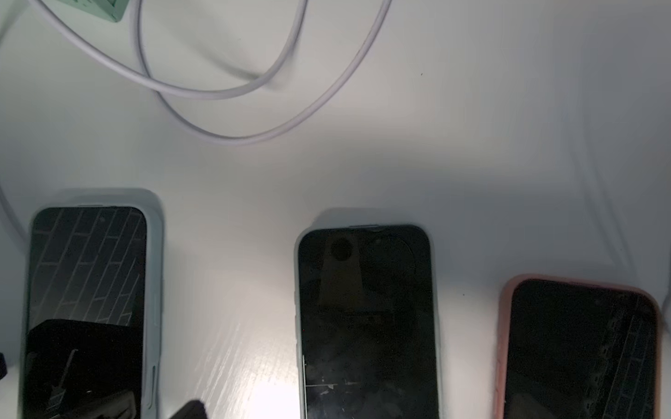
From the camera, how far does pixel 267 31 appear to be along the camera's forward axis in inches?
7.92

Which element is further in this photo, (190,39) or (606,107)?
(190,39)

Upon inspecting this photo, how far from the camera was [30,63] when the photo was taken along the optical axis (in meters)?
0.218

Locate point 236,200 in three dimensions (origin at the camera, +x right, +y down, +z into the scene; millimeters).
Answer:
(-59, -4, 192)

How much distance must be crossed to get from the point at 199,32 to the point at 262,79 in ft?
0.173

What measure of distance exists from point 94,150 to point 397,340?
216 mm

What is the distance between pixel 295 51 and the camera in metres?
0.198

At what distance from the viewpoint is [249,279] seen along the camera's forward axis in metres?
0.185

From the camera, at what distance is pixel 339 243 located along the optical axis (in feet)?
0.568

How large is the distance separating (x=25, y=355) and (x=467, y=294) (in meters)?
0.263

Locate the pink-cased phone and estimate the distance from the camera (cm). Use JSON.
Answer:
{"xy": [575, 385], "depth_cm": 15.0}

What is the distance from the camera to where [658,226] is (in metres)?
0.161

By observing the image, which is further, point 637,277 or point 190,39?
point 190,39

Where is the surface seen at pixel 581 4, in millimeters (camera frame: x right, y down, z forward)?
(142, -110, 181)

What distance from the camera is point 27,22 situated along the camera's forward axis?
0.221 meters

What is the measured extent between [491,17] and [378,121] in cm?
8.7

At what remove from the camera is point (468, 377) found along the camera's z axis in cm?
16.4
